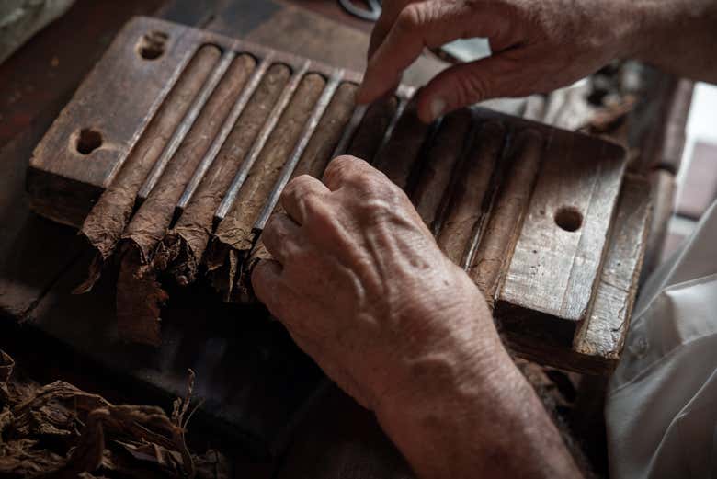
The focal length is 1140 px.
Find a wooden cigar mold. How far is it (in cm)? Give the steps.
Location: (285, 119)
Edges: (51, 132), (643, 243)
Apparent size = sqrt((643 - 51)**2 + (243 - 132)**2) = 602 px
True size ~ 28.6 cm
Depth = focal length * true size / apparent size = 1140 * 28.6 / 602 = 54.2 cm
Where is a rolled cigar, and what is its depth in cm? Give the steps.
Location: (164, 210)
Edges: (119, 334), (241, 55)
Apparent size = sqrt((241 - 119)**2 + (334 - 55)**2) = 305 px
True size ~ 13.7 cm
Depth = focal length * true size / apparent size = 1140 * 13.7 / 305 = 51.2 cm
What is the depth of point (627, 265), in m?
0.540
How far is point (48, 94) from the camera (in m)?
0.625
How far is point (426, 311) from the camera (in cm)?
44.6
